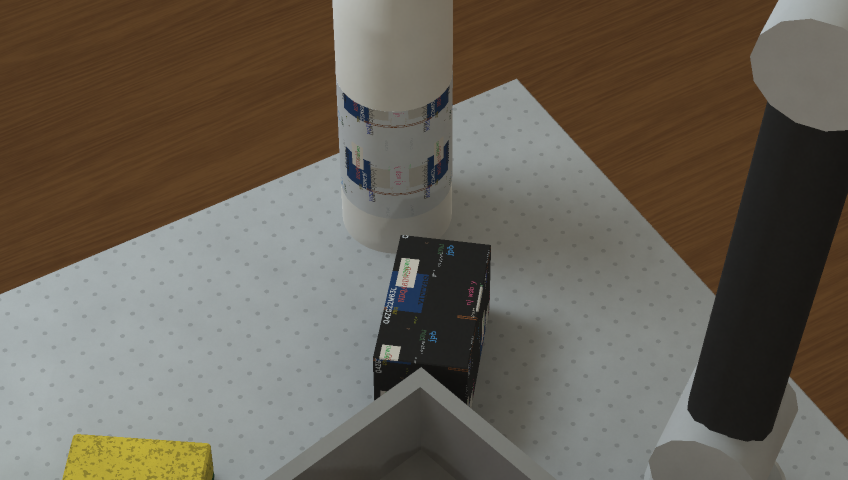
* **depth to the spot at (333,141):** 2.74 m.
* **sensor-to-box at (434,315) distance:** 1.60 m.
* **more distant: the spot at (354,448) or the spot at (454,10):** The spot at (454,10).
